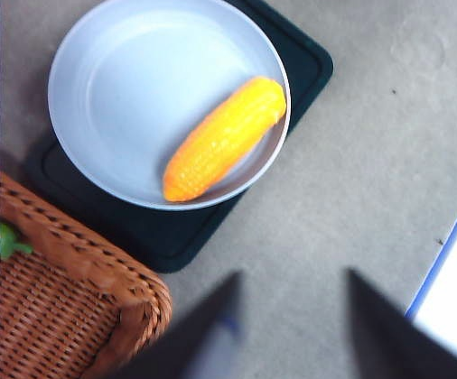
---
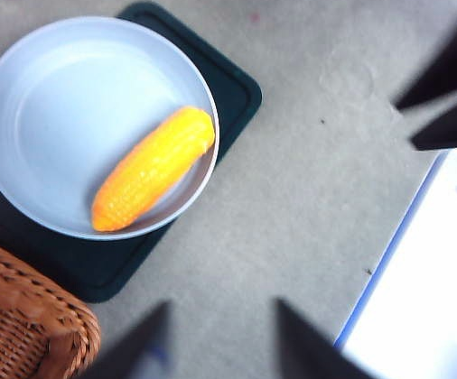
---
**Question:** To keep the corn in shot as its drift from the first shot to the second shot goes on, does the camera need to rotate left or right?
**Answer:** Left.

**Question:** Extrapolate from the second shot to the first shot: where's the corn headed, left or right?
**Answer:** Right.

